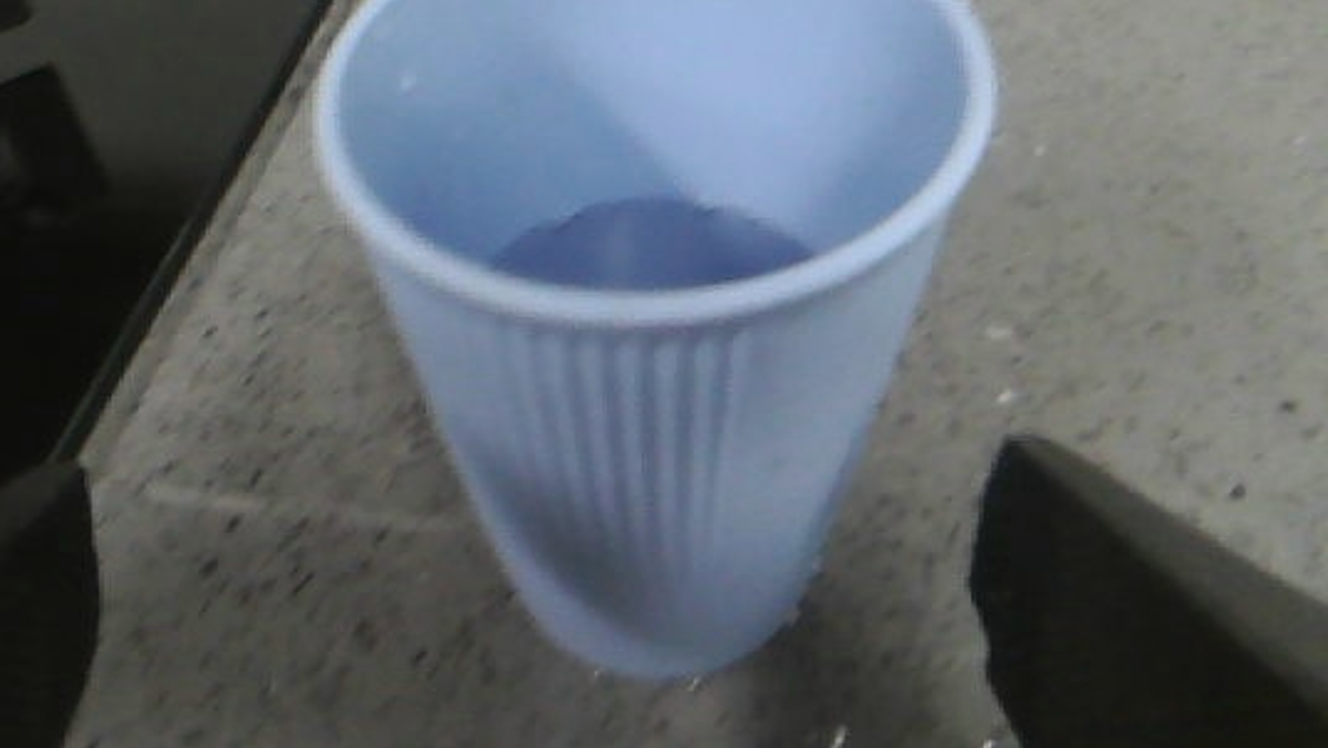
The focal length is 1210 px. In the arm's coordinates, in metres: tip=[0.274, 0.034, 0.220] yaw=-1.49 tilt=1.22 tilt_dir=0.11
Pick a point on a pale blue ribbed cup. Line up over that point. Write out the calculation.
Pale blue ribbed cup: at (737, 50)
Where the gripper would land: below the picture
Offset right in the picture ≈ 0.031 m
Offset up in the picture ≈ 0.093 m
Picture right, in the arm's axes = (cos(yaw), sin(yaw)) = (cos(-1.49), sin(-1.49)) = (0.081, -0.997)
Picture up, in the arm's axes = (-sin(yaw), cos(yaw)) = (0.997, 0.081)
Move = offset right · picture right + offset up · picture up = 0.031 · (0.081, -0.997) + 0.093 · (0.997, 0.081) = (0.095, -0.023) m
New position = tip + move = (0.274, 0.034) + (0.095, -0.023) = (0.369, 0.011) m
Distance to move = √(0.095² + (-0.023)²) = 0.098 m
Lined up before the move (within 0.02 m)? 0.098 ≥ 0.02, so no
